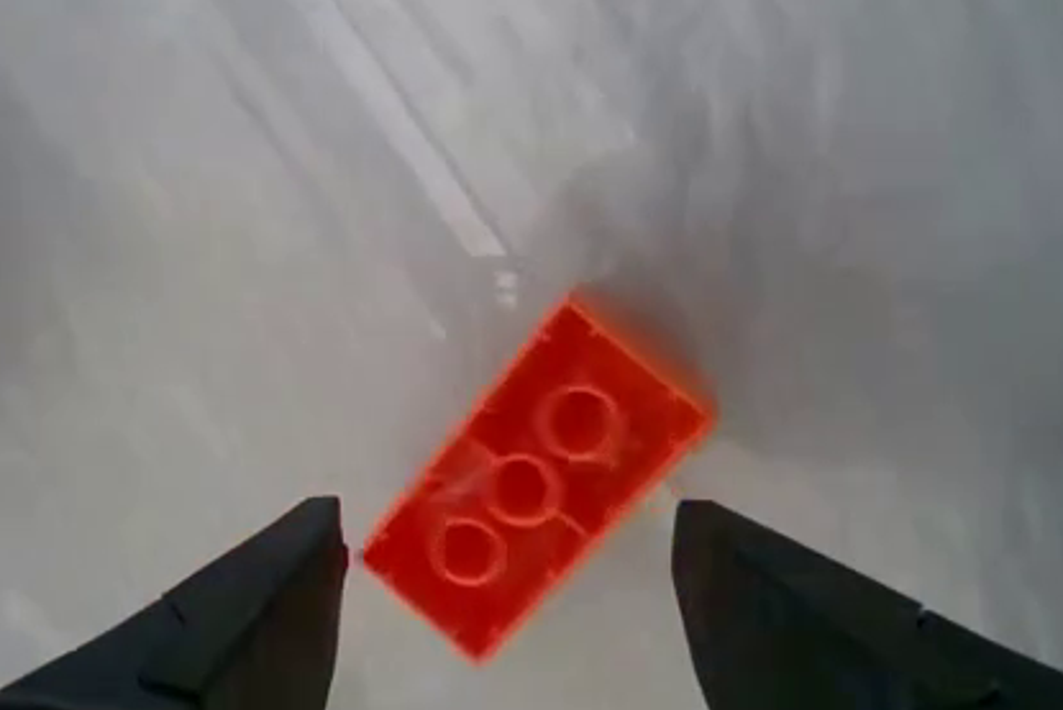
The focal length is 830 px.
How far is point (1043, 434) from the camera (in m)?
0.137
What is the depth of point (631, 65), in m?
0.143
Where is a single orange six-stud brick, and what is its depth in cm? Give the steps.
Location: (534, 478)
Opposite edges: (421, 612), (641, 355)
Apparent size = √((641 - 421)² + (612 - 355)²) = 338 px
Physical size ≈ 6.0 cm
Distance = focal length · physical size / apparent size = 830 · 6.0 / 338 = 14.7 cm
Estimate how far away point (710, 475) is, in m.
0.156
